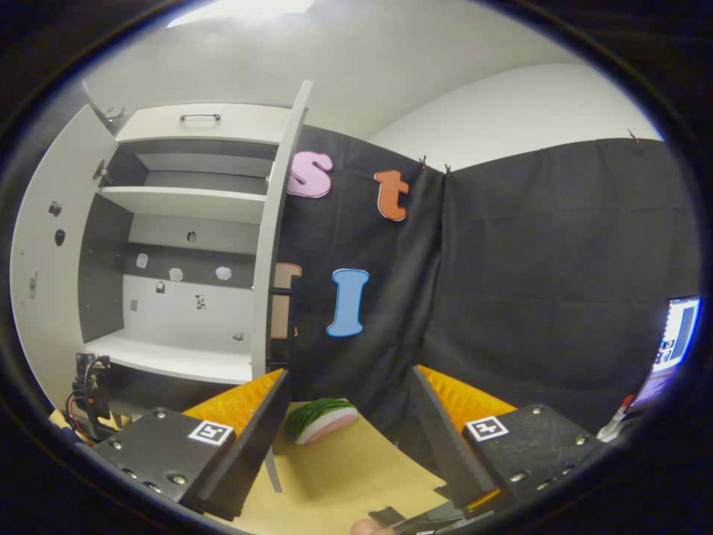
Operator: Does pixel column 226, row 131 appear deeper in the image than pixel column 324, row 404?
(1) No
(2) Yes
Robot: (1)
Operator: How far from the camera would you say pixel column 151, row 338 is?
(1) 28.7 cm
(2) 51.7 cm
(3) 93.0 cm
(4) 167.3 cm
Robot: (2)
Operator: Need depth of pixel column 310, row 407 from the camera.
(1) 215.9 cm
(2) 71.7 cm
(3) 124.4 cm
Robot: (2)
Operator: Estimate depth: pixel column 477, row 309.
(1) 57.0 cm
(2) 132.8 cm
(3) 202.6 cm
(4) 87.0 cm
Robot: (4)
Operator: In this image, which is closer: pixel column 246, row 189 or pixel column 449, row 209?
(1) pixel column 449, row 209
(2) pixel column 246, row 189
Robot: (2)
Operator: how far is pixel column 246, row 189 from pixel column 310, row 407 in real life
(1) 158.1 cm
(2) 88.5 cm
Robot: (2)
Operator: Between pixel column 151, row 338 and pixel column 477, row 309, how far is it?
(1) 184.6 cm
(2) 282.1 cm
(3) 120.8 cm
Robot: (3)
